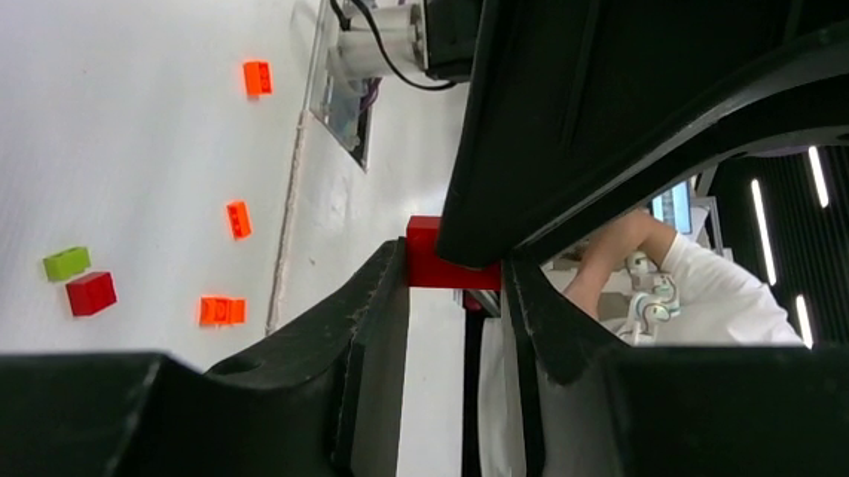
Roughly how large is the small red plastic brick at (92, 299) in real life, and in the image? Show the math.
Actual span ≈ 1.8 cm
Endpoints: (87, 275), (96, 313)
Span in the image = √((96 − 87)² + (313 − 275)²) = 39 px
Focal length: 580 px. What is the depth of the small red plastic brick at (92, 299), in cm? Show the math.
Distance from the camera = focal length × actual span ÷ span in the image = 580 × 1.8 ÷ 39 = 26.8 cm
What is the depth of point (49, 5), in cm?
26.2
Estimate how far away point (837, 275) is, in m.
3.728
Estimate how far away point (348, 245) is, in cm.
55.8
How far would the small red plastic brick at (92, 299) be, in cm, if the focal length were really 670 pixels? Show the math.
Distance from the camera = focal length × actual span ÷ span in the image = 670 × 1.8 ÷ 39 = 30.9 cm
